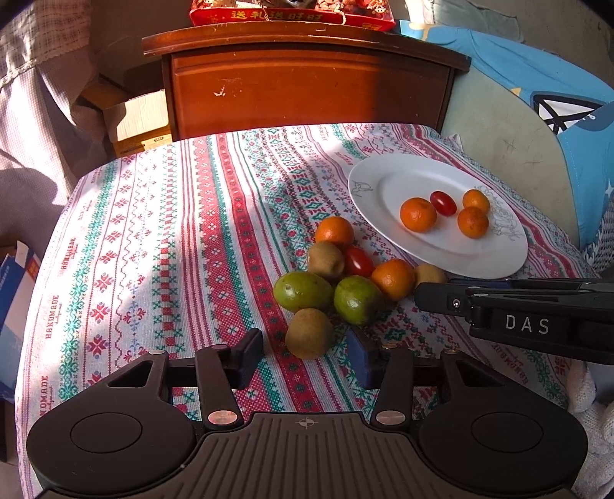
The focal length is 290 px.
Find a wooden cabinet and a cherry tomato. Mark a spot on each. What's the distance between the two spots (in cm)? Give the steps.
Wooden cabinet: pixel (307, 88), depth: about 34.2 cm
Cherry tomato: pixel (358, 261), depth: about 20.2 cm
Offset in the image plane: about 24.3 cm
Depth offset = 34.2 - 20.2 = 14.0 cm
Distance = sqrt(offset in the image plane^2 + depth offset^2) = sqrt(24.3^2 + 14.0^2) = 28.0 cm
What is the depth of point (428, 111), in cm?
41.5
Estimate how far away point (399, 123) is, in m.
0.41
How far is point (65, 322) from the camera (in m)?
0.15
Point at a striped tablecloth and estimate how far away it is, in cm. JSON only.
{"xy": [153, 249], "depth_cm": 20.9}
